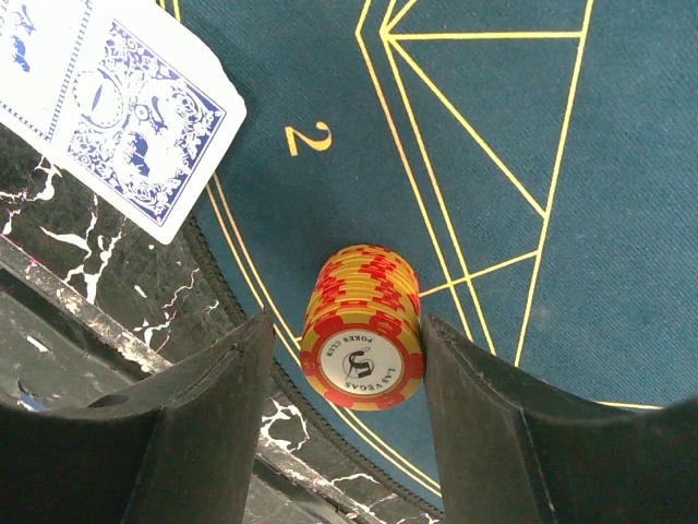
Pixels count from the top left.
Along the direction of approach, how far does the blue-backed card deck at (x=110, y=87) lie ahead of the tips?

4.9 centimetres

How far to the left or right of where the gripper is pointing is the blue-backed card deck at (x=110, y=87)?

7.5 centimetres to the left

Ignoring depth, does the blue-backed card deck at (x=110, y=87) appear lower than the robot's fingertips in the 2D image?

no

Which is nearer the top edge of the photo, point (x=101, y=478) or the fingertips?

the fingertips

